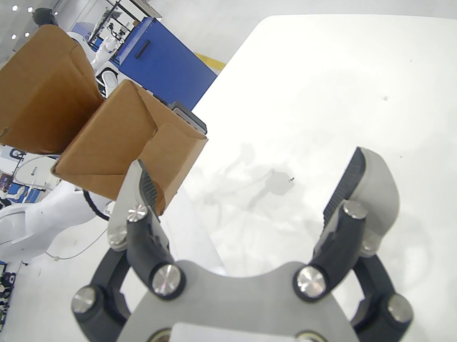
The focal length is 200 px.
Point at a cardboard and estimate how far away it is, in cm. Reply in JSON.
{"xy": [133, 125], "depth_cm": 14.8}
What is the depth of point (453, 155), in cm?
24.6
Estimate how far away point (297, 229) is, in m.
0.325
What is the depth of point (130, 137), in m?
0.148
